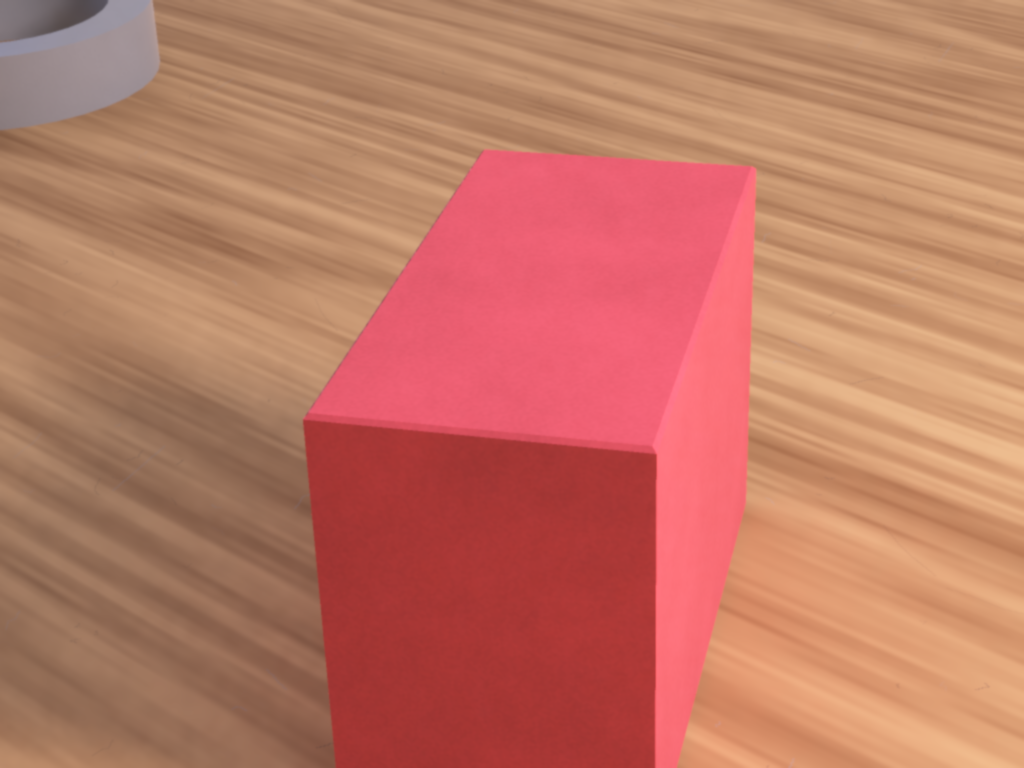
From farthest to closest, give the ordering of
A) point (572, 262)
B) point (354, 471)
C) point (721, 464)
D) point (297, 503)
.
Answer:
1. point (297, 503)
2. point (721, 464)
3. point (572, 262)
4. point (354, 471)

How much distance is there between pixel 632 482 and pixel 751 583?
0.109 meters

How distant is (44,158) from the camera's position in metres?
0.607

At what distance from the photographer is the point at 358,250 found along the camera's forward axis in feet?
1.775

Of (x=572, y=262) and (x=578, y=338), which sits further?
(x=572, y=262)

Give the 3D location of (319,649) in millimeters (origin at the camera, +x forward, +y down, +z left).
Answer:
(381, 51, 37)

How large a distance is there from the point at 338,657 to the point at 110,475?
13.4 cm

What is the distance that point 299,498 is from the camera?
0.430 meters

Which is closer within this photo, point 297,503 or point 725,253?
point 725,253

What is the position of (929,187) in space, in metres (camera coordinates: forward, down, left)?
(0.567, -0.056, -0.120)

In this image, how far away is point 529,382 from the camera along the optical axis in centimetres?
31.0

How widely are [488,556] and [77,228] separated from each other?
289mm

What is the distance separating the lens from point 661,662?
0.315 m

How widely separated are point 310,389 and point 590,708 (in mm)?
175

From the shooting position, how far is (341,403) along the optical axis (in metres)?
0.306

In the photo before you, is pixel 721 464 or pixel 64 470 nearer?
pixel 721 464

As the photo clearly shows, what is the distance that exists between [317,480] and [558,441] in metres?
0.040

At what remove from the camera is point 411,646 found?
0.319 meters

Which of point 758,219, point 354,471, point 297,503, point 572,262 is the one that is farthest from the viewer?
point 758,219

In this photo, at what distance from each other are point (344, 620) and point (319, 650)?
0.063 metres

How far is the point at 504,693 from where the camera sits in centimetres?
32.0

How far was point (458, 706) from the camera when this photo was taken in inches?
12.72

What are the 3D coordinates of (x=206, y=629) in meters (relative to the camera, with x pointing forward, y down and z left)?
(0.388, 0.048, 0.060)
